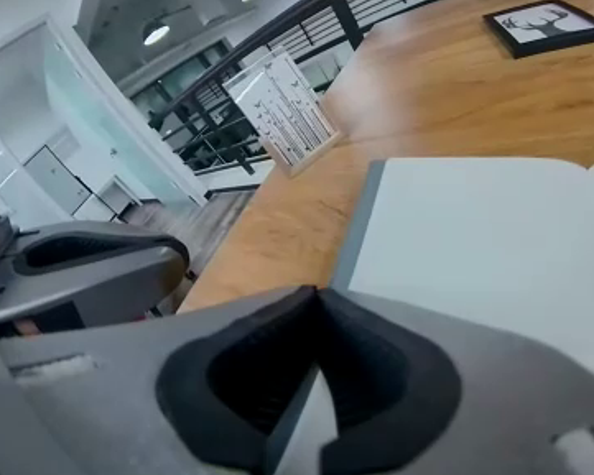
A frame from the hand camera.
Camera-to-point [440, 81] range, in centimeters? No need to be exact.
25 centimeters
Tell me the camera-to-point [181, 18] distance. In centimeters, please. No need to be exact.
328 centimeters
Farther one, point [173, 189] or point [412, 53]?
point [173, 189]
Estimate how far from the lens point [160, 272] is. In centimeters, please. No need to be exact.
12 centimeters
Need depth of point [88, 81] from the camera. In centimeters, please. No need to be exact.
152 centimeters
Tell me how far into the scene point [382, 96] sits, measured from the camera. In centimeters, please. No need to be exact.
31 centimeters
